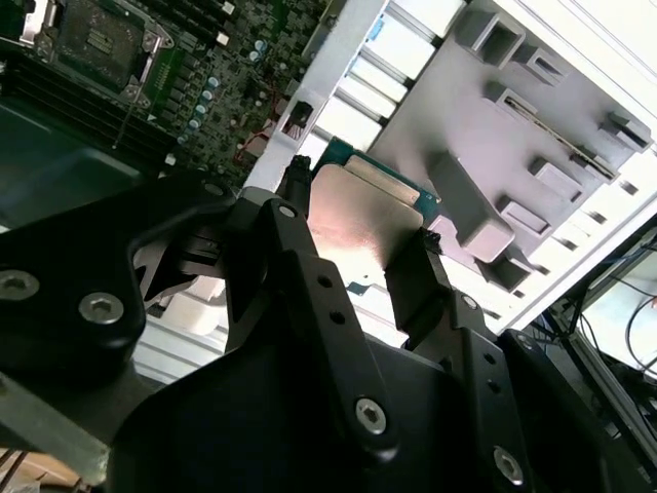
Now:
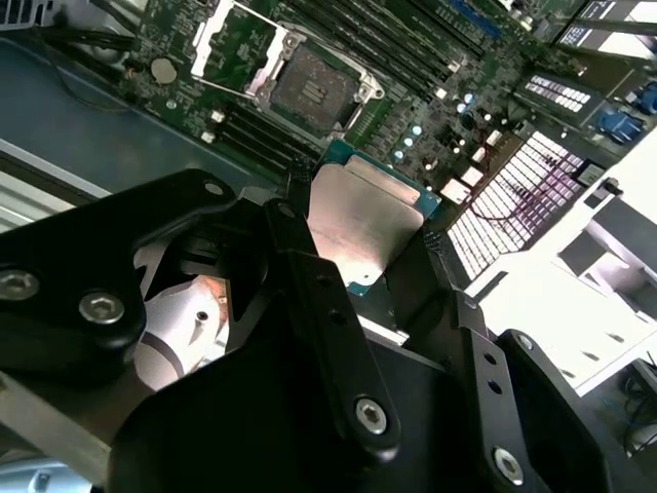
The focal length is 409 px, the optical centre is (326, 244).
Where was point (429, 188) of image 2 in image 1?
[240, 145]
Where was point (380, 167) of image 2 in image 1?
moved
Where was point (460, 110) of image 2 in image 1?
[253, 59]
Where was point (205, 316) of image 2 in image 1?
hidden
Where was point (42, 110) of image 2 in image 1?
out of view
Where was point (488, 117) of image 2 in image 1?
[286, 66]
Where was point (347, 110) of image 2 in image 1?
[138, 61]
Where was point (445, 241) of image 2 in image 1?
hidden
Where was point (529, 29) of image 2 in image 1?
out of view
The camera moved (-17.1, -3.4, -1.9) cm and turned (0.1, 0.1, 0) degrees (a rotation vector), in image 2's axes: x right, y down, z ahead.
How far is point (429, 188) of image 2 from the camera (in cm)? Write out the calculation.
In image 1: (240, 145)
Lens distortion: small
With the camera's turn undone = (240, 145) rotated by (-0.1, -0.1, 0) degrees = (239, 146)
Parallax in x = 239 - 429 = -190 px
Pixels from centre = 239 - 326 = -87 px
Depth = (focal length * move right - pixels from centre * move ahead) / parallax = (409 * (-17.1) - (-87) * (-1.9)) / (-190) = (-6993.9 - 165.3) / (-190) = -7159.2 / (-190) = 37.7 cm
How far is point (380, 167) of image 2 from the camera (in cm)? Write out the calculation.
In image 1: it moved, so can't triangulate
Estimated depth ~ 13.8 cm
